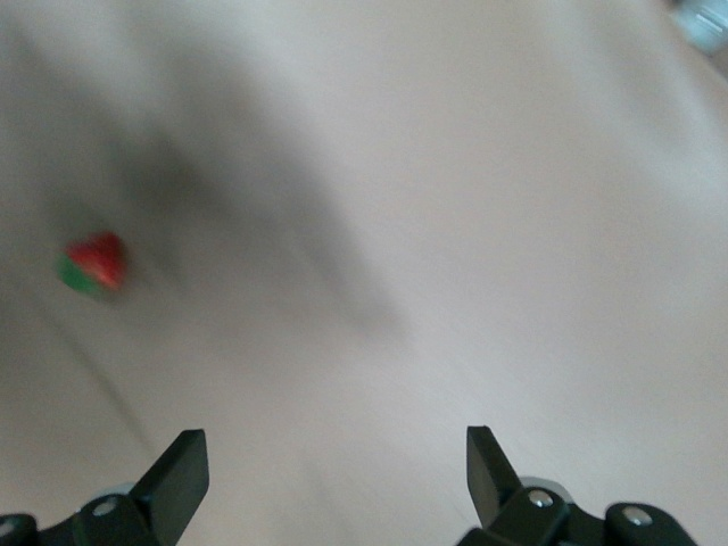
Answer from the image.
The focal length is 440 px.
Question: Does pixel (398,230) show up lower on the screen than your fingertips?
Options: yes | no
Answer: no

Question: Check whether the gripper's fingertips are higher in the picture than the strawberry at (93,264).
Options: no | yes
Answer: no

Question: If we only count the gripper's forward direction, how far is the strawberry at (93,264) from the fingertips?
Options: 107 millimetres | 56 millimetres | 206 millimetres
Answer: 107 millimetres

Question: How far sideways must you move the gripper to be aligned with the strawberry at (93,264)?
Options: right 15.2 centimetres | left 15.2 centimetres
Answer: left 15.2 centimetres

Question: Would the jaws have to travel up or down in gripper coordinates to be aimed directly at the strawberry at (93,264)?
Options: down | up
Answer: up

